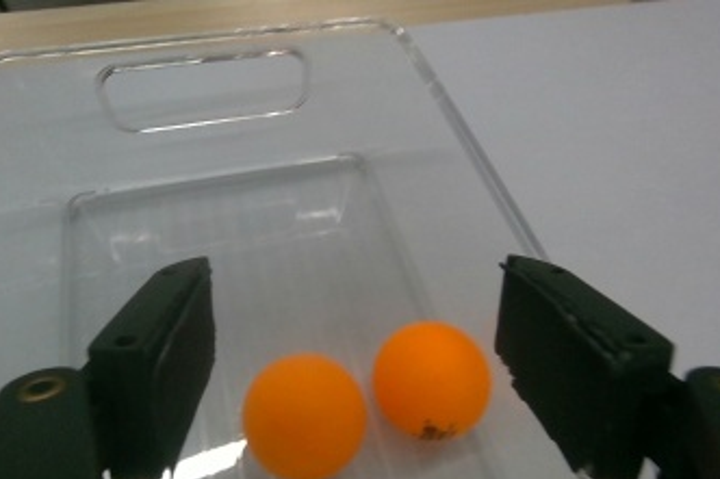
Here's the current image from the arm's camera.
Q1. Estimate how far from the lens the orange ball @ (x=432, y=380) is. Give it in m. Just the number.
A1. 0.15

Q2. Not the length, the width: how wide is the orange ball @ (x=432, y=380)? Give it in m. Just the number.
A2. 0.04

